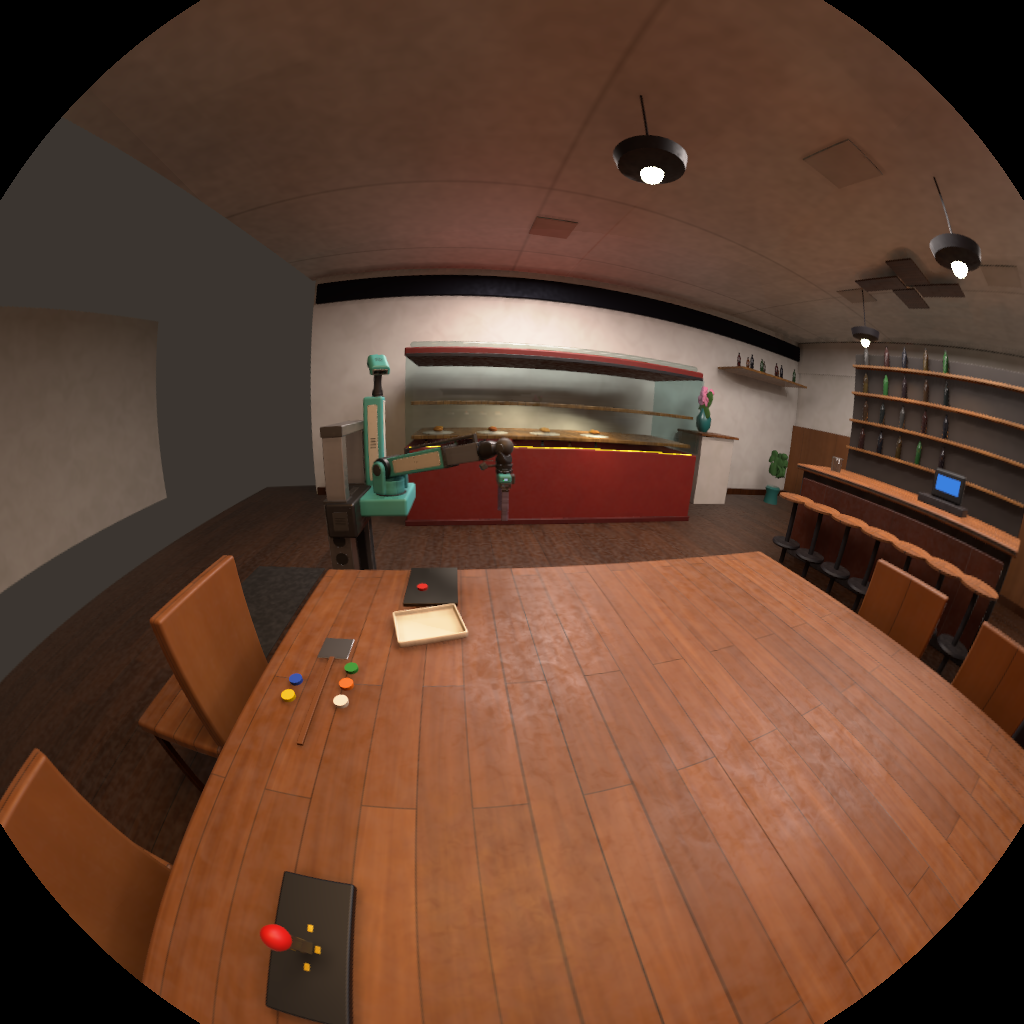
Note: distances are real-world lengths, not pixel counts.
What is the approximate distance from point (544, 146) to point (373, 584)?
3017mm

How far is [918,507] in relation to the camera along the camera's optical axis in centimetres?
162.2

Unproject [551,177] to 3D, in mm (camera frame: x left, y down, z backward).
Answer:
(-327, -2766, -2066)

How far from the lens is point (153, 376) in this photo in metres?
3.918

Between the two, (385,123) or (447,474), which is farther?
(447,474)

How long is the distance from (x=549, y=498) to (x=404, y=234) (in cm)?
355.6

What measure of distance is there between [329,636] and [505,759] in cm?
62.3

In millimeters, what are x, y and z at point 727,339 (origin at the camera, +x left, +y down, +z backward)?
(-3906, -3126, -5220)

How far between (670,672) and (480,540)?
2893 mm

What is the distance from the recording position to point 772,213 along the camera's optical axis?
5.816 ft

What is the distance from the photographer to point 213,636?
738 millimetres

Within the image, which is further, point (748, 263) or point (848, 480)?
point (748, 263)

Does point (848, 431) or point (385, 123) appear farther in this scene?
point (848, 431)

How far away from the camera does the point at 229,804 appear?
1.174ft

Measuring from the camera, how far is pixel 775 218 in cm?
182.6

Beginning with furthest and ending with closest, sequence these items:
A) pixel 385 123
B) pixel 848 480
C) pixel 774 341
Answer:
pixel 774 341, pixel 848 480, pixel 385 123

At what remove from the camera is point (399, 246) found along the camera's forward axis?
3459 millimetres

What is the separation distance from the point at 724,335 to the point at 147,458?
34.904ft

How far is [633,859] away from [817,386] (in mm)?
8286

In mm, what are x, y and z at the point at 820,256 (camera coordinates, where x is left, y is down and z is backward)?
(-3222, -2669, -2082)

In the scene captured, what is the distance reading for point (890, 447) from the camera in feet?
8.199

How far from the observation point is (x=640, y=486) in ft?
13.753

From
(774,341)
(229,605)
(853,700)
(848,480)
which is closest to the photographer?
(853,700)
